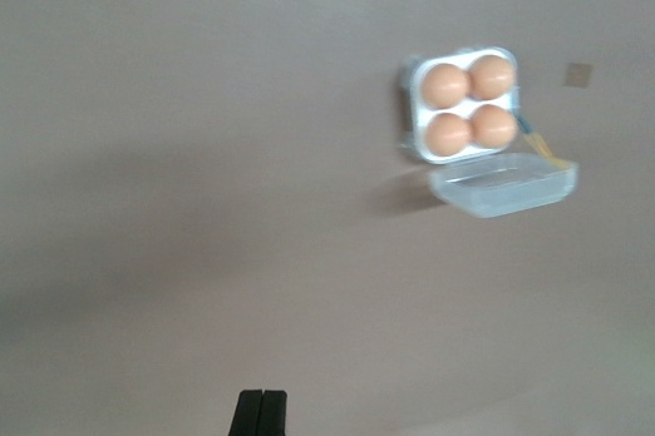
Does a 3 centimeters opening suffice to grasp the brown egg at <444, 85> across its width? no
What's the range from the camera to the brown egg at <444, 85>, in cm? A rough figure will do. 44 centimeters.
